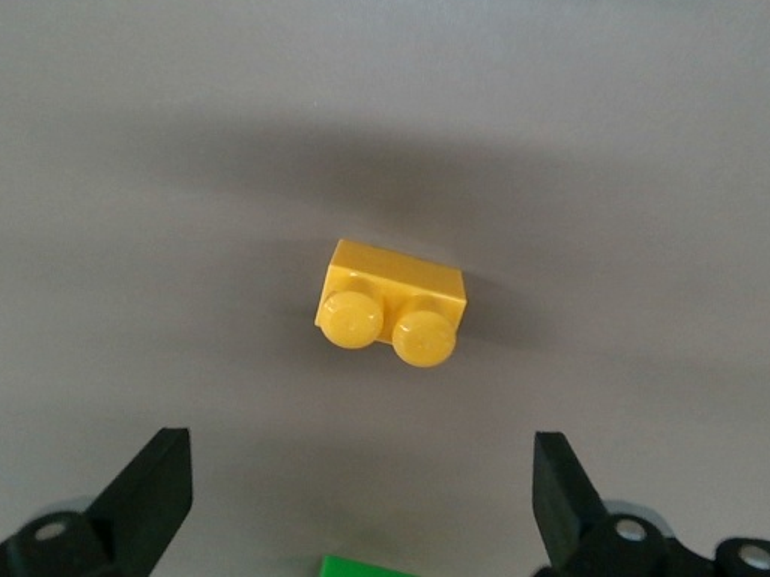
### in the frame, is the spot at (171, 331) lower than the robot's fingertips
No.

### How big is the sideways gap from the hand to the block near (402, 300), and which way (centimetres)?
About 1.0 centimetres right, I think.

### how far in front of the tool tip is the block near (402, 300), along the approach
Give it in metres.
0.095 metres or so.

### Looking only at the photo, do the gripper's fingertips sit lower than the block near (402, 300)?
Yes.

